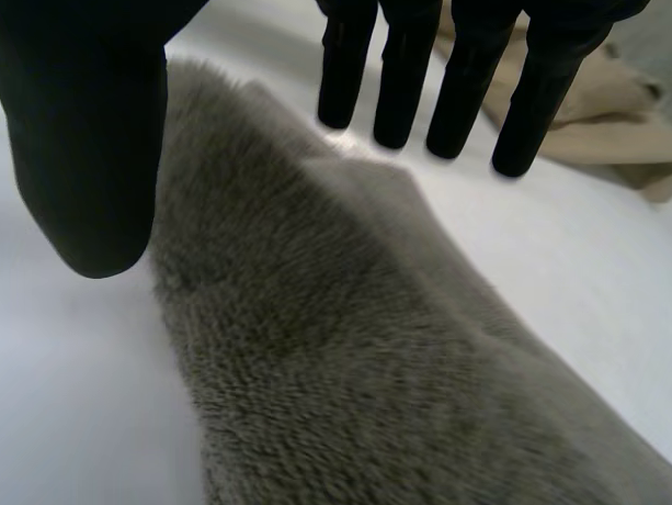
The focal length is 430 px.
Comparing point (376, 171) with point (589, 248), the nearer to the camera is point (376, 171).
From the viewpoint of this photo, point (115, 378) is 0.17 m away.
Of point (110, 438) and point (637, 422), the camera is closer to point (110, 438).
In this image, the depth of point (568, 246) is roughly 0.35 m.
